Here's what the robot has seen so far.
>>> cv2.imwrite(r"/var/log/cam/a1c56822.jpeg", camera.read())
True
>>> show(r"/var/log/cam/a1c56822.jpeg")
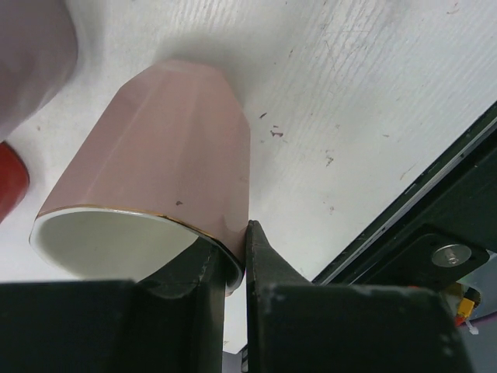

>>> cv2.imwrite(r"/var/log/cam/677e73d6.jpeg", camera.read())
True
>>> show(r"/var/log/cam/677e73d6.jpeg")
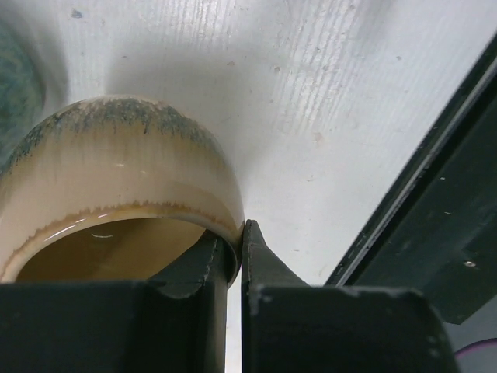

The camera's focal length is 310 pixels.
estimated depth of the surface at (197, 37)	7 inches.
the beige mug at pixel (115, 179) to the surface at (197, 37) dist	4 inches.
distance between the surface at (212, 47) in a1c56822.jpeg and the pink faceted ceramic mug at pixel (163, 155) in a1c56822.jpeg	4 inches.
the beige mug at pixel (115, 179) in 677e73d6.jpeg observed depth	4 inches.
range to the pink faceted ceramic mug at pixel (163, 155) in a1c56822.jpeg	4 inches.
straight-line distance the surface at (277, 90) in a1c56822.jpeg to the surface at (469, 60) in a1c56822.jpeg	4 inches.
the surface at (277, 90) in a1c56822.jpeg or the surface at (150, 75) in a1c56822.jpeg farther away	The surface at (277, 90) in a1c56822.jpeg.
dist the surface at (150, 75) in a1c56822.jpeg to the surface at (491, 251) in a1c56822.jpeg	12 inches.
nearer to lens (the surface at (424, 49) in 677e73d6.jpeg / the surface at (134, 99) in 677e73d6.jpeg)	The surface at (134, 99) in 677e73d6.jpeg.
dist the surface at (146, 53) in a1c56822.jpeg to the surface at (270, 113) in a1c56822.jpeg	3 inches.
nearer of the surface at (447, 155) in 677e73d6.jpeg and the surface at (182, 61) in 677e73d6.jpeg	The surface at (182, 61) in 677e73d6.jpeg.
